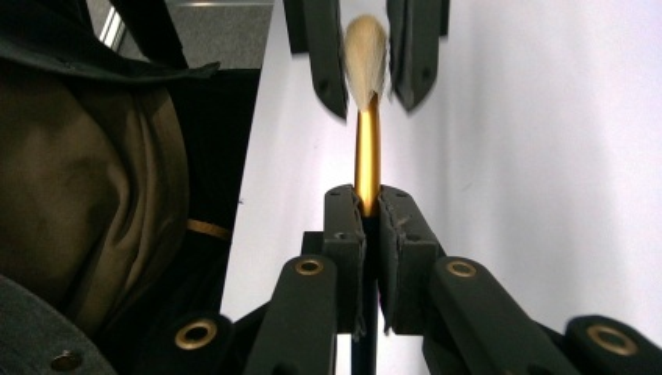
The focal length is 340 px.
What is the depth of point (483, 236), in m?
0.19
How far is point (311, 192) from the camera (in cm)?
20.8
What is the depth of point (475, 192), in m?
0.20
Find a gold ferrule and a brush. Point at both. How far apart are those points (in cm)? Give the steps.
Gold ferrule: pixel (366, 167), depth ≈ 9.8 cm
Brush: pixel (366, 35), depth ≈ 8.8 cm
Gap across the image ≈ 3.4 cm
Depth gap = 9.8 - 8.8 = 1.0 cm
Distance = √(gap across the image² + depth gap²) = √(3.4² + 1.0²) = 3.5 cm
